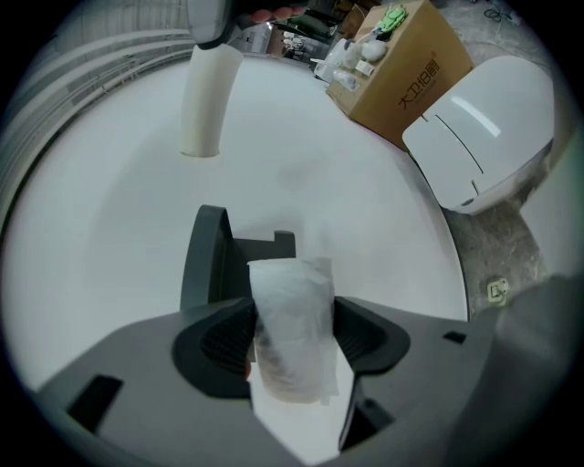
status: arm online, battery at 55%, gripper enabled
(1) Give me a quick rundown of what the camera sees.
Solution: A gripper is holding a white wrapped item over a round white table, with a dark grey bracket-like part just beyond it. A white cylindrical object is near the top of the view. A cardboard box with items on top and a white rounded container are off to the right, on a grey floor.
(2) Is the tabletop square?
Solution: No, the tabletop is round.
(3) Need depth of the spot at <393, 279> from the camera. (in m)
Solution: 0.239 m.
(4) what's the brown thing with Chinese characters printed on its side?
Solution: A cardboard box
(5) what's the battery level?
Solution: 55%
